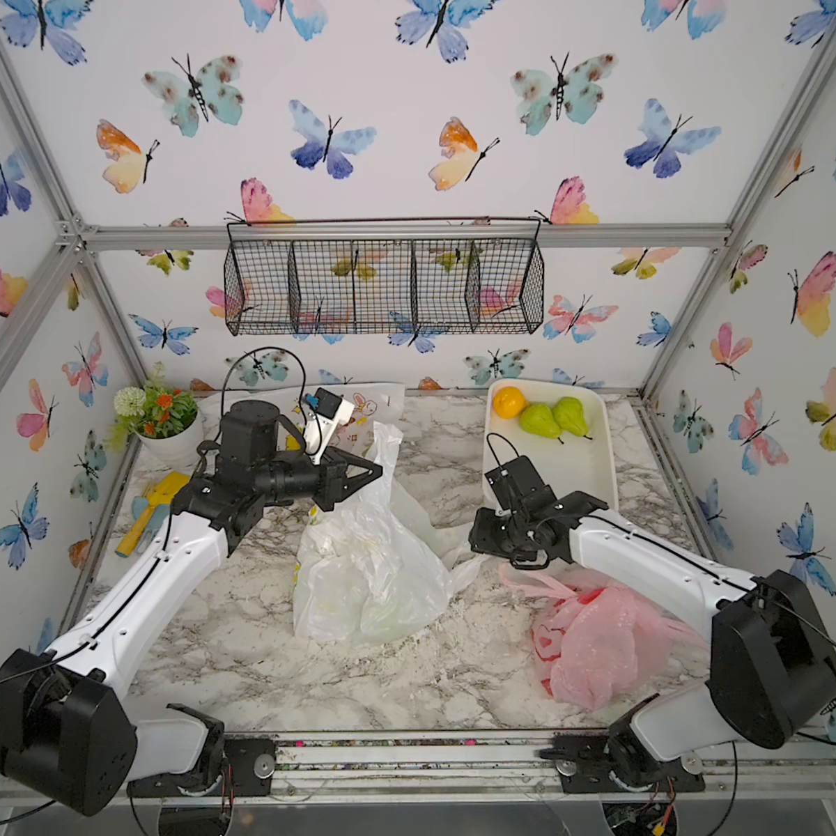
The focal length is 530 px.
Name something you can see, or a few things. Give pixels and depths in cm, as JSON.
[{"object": "potted flower plant", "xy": [161, 416], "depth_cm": 98.5}, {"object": "black wire basket", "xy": [446, 275], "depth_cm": 99.9}]
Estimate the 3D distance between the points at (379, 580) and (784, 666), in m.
0.496
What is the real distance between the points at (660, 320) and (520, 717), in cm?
84.8
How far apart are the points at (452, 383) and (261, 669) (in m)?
0.750
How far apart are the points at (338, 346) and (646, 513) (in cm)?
72.7
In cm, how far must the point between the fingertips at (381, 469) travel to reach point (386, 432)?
6.4
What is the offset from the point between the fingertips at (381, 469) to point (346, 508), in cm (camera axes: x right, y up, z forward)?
-5.0, -5.9, 2.7
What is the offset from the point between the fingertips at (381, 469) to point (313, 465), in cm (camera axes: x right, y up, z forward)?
-8.7, 0.8, -6.4
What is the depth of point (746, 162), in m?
0.877
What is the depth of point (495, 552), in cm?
79.1
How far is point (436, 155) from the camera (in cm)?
87.1
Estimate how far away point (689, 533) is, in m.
1.019
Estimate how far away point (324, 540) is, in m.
0.892
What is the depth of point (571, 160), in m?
0.875
